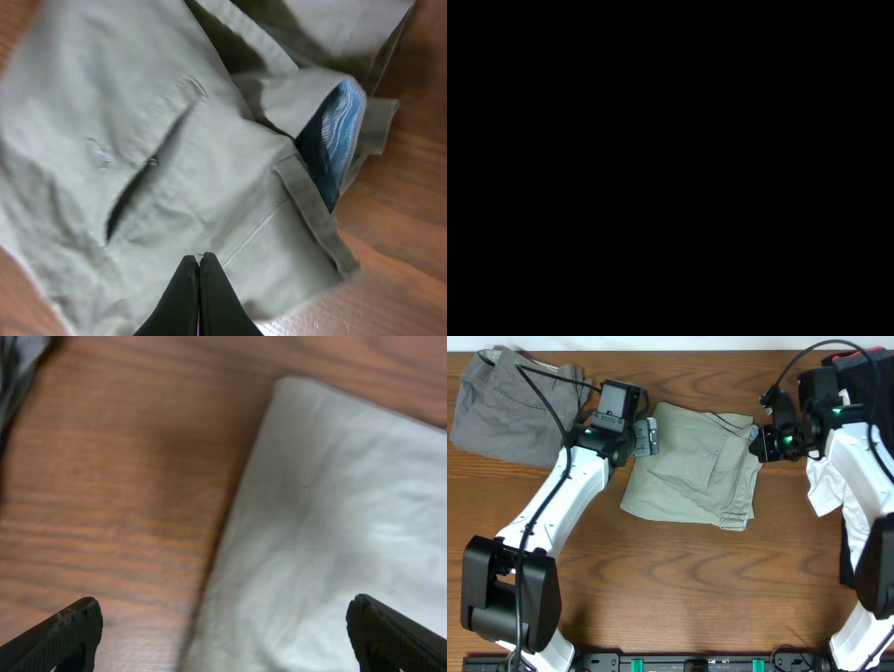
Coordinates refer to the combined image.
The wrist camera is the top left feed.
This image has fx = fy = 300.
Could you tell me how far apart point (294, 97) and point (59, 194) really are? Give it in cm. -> 19.4 cm.
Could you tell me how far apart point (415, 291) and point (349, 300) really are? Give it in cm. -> 3.4 cm.
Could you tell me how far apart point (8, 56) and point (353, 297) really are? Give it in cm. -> 36.3 cm.
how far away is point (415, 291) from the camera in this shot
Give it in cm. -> 17.3 cm.
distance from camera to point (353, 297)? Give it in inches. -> 7.2 in.
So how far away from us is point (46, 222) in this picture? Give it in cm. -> 24.1 cm.
